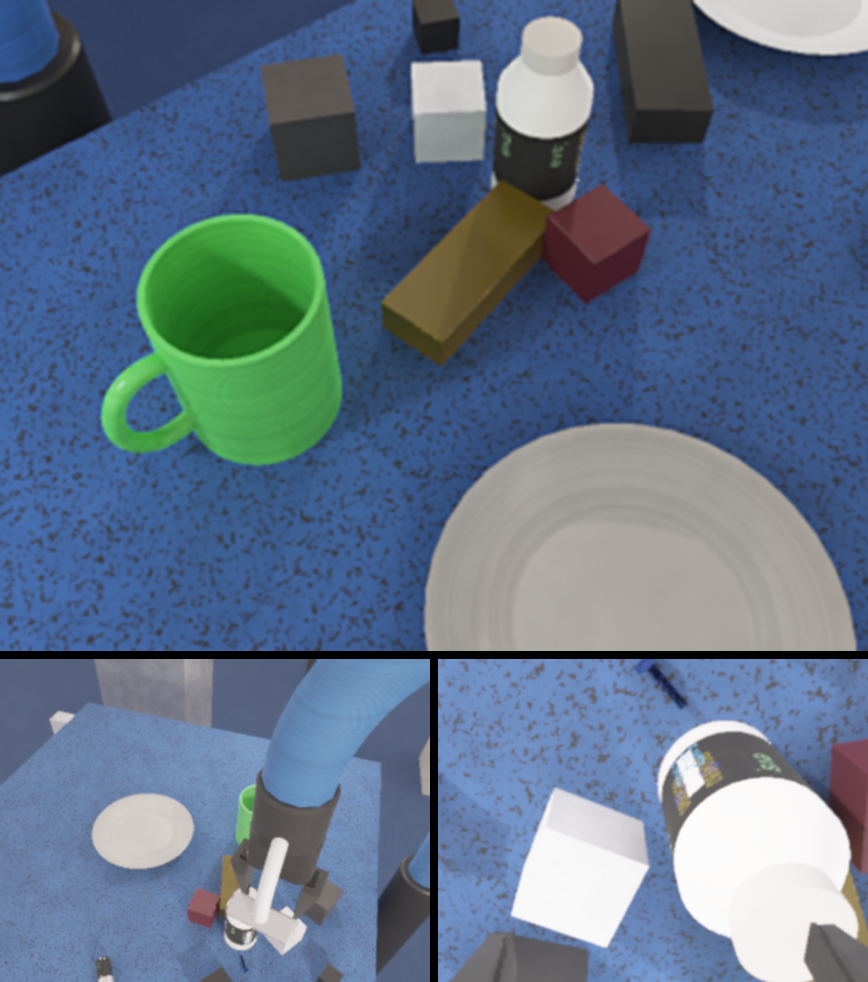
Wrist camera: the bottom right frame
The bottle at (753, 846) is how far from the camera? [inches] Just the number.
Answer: 6.0
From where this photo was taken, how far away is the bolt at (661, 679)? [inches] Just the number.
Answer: 8.6
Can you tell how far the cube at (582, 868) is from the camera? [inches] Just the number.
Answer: 8.2
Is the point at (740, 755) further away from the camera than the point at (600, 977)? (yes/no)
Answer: no
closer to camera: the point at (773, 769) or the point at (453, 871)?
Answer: point at (773, 769)
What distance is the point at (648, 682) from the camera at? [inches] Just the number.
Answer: 8.9
